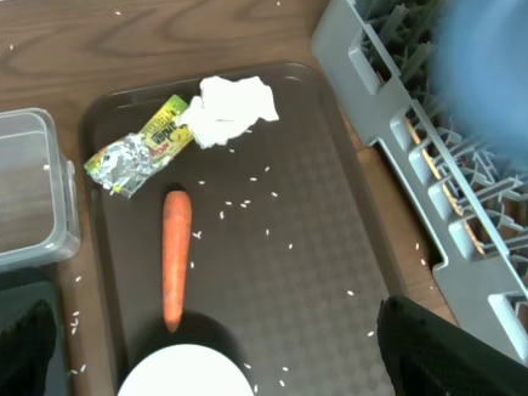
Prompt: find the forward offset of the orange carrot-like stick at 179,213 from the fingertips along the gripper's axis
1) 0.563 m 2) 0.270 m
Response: 2

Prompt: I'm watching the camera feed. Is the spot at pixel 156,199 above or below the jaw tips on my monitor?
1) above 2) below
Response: 1

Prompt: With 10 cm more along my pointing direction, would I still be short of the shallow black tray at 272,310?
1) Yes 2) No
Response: 1

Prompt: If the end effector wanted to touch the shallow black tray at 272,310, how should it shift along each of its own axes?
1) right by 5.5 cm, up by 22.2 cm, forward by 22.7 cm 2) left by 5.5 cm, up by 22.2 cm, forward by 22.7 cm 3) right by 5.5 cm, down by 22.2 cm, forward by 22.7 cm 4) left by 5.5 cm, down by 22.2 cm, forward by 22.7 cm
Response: 3

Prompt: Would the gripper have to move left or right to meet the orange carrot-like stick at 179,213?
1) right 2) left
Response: 2

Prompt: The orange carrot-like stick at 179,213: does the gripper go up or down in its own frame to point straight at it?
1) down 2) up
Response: 1

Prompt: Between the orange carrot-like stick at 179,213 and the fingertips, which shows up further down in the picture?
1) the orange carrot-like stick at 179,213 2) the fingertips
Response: 2

